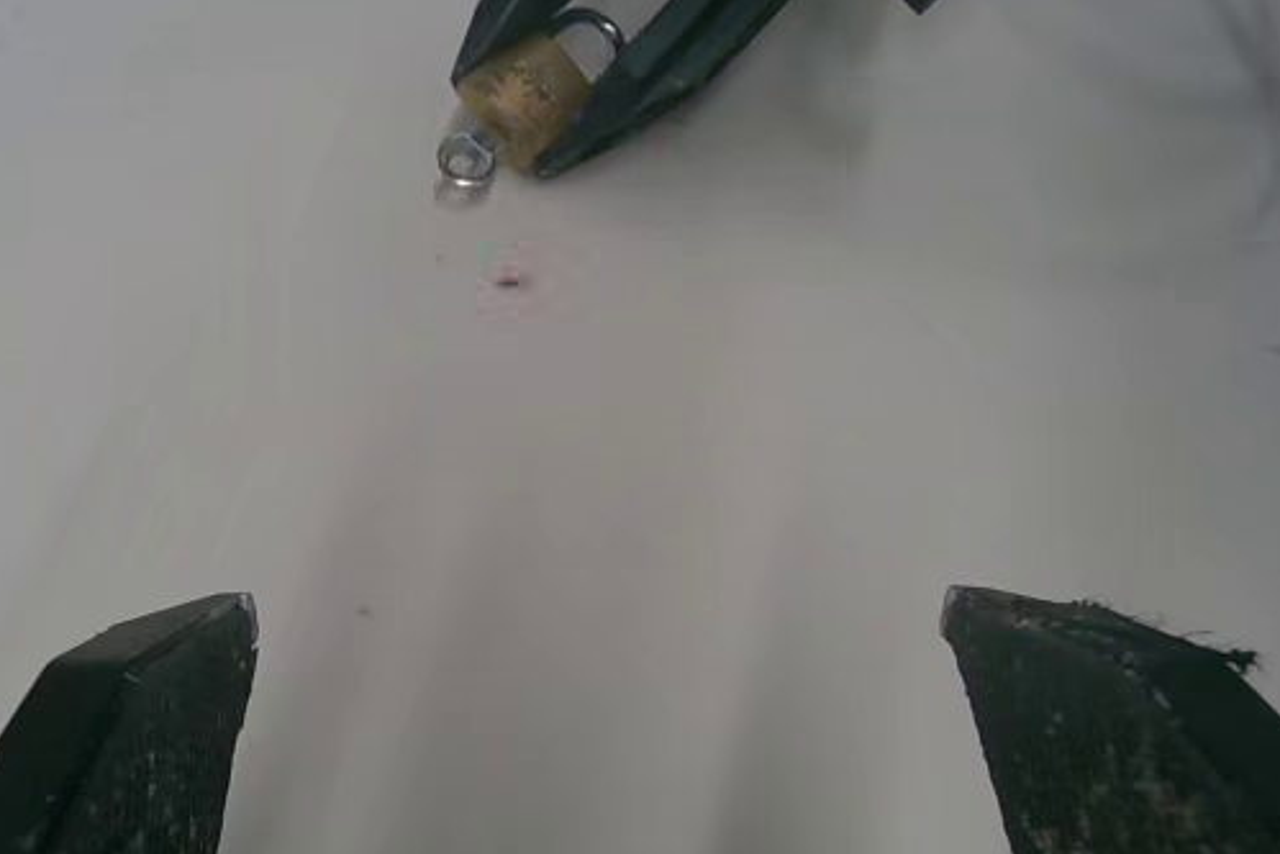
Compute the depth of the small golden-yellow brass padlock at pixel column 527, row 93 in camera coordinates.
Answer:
217 mm
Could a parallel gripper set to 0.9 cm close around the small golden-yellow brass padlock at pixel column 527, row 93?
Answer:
No
